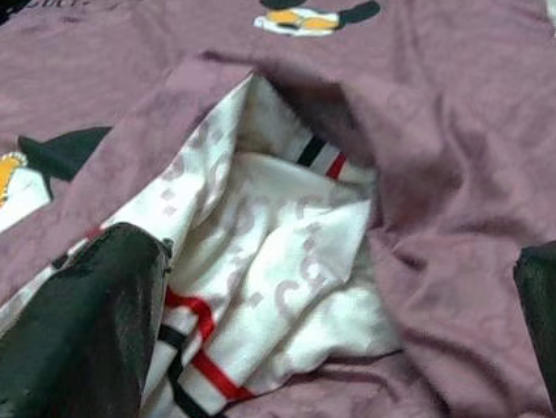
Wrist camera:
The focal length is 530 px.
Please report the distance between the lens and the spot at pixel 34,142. Depth: 39.7 centimeters.
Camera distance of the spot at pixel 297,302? 24.0 centimeters.
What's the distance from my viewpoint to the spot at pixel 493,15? That's 53.7 centimeters.
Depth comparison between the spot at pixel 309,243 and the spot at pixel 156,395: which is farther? That's the spot at pixel 309,243.
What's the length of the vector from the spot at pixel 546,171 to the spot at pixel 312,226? Looks like 10.9 centimeters.
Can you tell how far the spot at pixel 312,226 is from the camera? 25.2 centimeters or so.
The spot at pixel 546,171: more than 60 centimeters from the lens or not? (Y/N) N
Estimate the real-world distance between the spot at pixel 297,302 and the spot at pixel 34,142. Around 25.8 centimeters, point to point.
